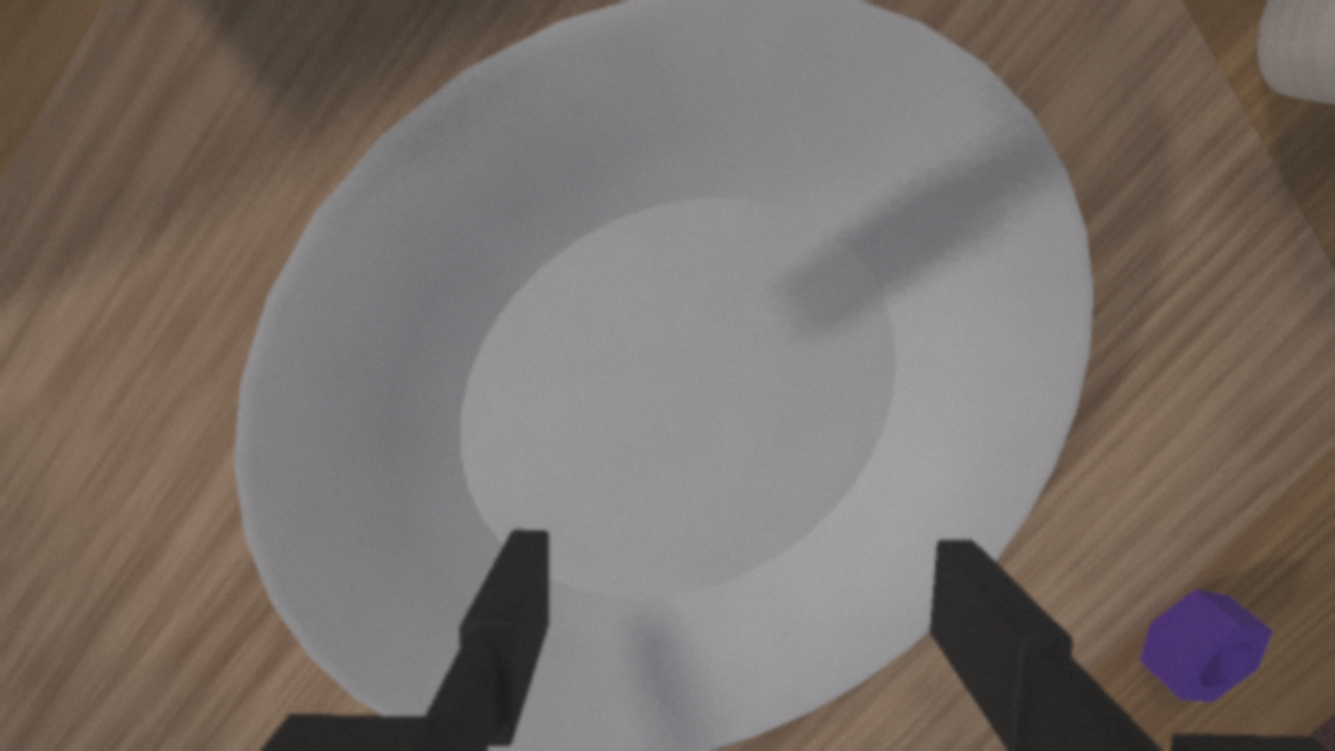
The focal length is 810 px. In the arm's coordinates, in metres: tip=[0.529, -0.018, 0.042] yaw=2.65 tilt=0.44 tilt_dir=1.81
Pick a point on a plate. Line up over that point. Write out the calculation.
Plate: at (668, 366)
Going straight down, the gripper lands at: (654, 424)
Gap right in the picture: about 0.004 m
Gap up in the picture: about 0.017 m
Picture right, in the arm's axes = (cos(yaw), sin(yaw)) = (cos(2.65), sin(2.65)) = (-0.882, 0.472)
Picture up, in the arm's axes = (-sin(yaw), cos(yaw)) = (-0.472, -0.882)
Move = gap right * picture right + gap up * picture up = 0.004 * (-0.882, 0.472) + 0.017 * (-0.472, -0.882) = (-0.012, -0.013) m
New position = tip + move = (0.529, -0.018) + (-0.012, -0.013) = (0.517, -0.031) m
Length of the move = sqrt((-0.012)^2 + (-0.013)^2) = 0.018 m
Already lined up (within 0.02 m)? 0.018 < 0.02, so yes
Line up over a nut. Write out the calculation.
Nut: at (1198, 639)
Going straight down, the gripper lands at: (654, 424)
Gap right in the picture: about 0.217 m
Gap up in the picture: about -0.124 m
Picture right, in the arm's axes = (cos(yaw), sin(yaw)) = (cos(2.65), sin(2.65)) = (-0.882, 0.472)
Picture up, in the arm's axes = (-sin(yaw), cos(yaw)) = (-0.472, -0.882)
Move = gap right * picture right + gap up * picture up = 0.217 * (-0.882, 0.472) + (-0.124) * (-0.472, -0.882) = (-0.133, 0.212) m
New position = tip + move = (0.529, -0.018) + (-0.133, 0.212) = (0.396, 0.194) m
Length of the move = sqrt((-0.133)^2 + 0.212^2) = 0.250 m
Already lined up (within 0.02 m)? 0.250 >= 0.02, so no
